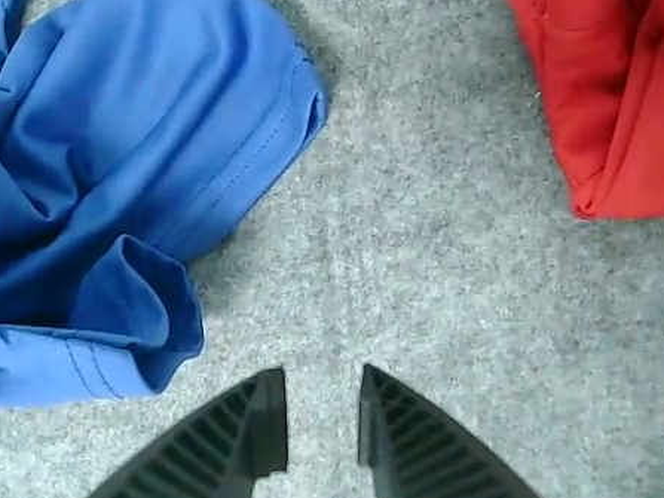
<question>Let me know the depth of the crumpled blue shirt @ 77,182. [centimetres] Roughly is fine. Answer in JSON.</question>
<answer>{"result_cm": 25}</answer>
<question>What's the straight distance from point 306,342 over to the crumpled blue shirt @ 77,182? [centimetres] Roughly is fine. Answer in JSON.</question>
<answer>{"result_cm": 10}</answer>
<question>How far would I have to move to get from point 230,40 to point 324,436 in a straight line? [centimetres] Roughly is fine. Answer in JSON.</question>
<answer>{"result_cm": 15}</answer>
<question>distance from camera to point 306,342? [centimetres] Roughly is fine. Answer in JSON.</question>
<answer>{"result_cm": 25}</answer>
<question>farther from camera: point 97,347 or point 324,436? Answer in JSON.</question>
<answer>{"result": "point 324,436"}</answer>
<question>What's the camera's distance to point 211,244? [centimetres] Roughly is fine. Answer in JSON.</question>
<answer>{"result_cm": 25}</answer>
<question>Estimate the camera's range to point 230,40. [centimetres] Roughly is fine. Answer in JSON.</question>
<answer>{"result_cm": 23}</answer>
